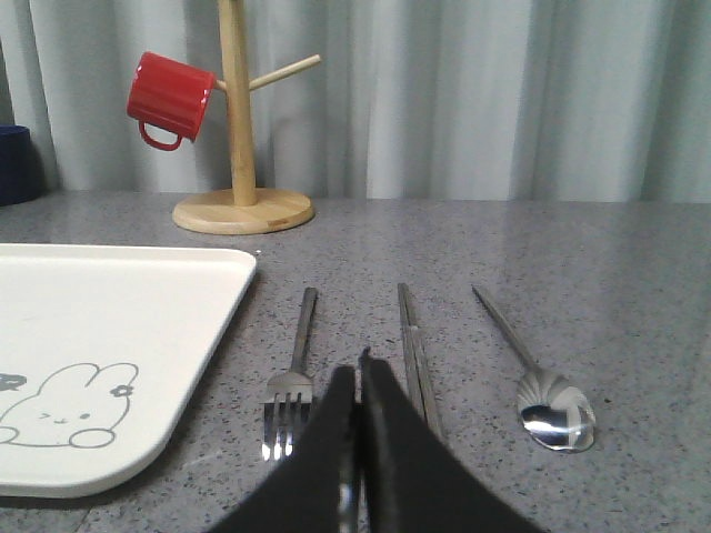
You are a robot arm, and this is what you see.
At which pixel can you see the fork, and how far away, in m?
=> (294,372), 0.30 m
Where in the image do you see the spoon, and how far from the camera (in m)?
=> (539,383), 0.30 m
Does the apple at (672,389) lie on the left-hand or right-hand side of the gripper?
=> not in frame
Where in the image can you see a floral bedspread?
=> floral bedspread not found
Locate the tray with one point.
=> (134,301)
